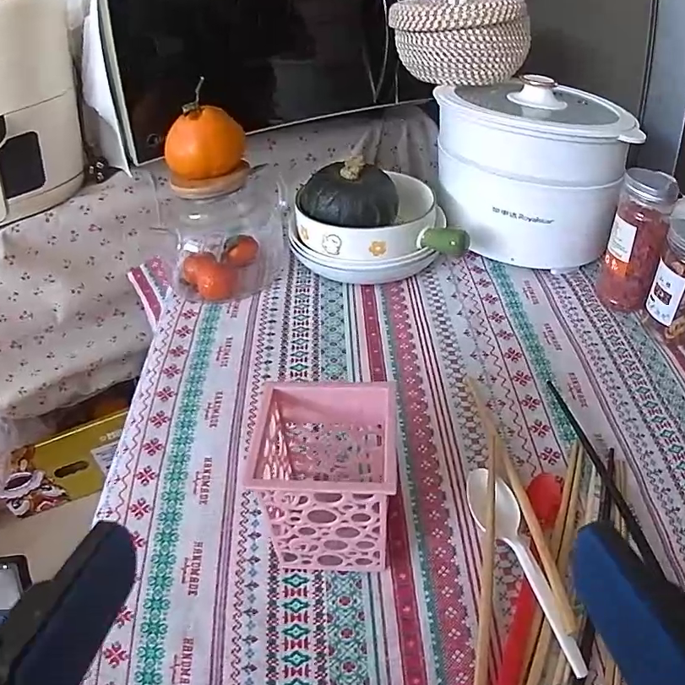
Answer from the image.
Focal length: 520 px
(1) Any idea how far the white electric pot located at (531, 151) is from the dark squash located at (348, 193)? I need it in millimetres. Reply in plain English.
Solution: The estimated distance from the dark squash located at (348, 193) to the white electric pot located at (531, 151) is 186 mm.
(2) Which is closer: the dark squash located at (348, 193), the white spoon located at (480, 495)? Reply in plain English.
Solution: The dark squash located at (348, 193) and the white spoon located at (480, 495) differ in depth, and the closer of them is the white spoon.
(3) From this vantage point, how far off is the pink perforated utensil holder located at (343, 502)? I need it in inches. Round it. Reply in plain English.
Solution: Looking through the camera, the pink perforated utensil holder located at (343, 502) is about 10 in away.
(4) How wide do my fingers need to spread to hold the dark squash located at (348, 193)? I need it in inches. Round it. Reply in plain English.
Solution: The width across the dark squash located at (348, 193) works out to 4 in.
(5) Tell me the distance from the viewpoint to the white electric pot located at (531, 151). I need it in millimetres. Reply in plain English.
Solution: The white electric pot located at (531, 151) has a depth from the camera of 444 mm.
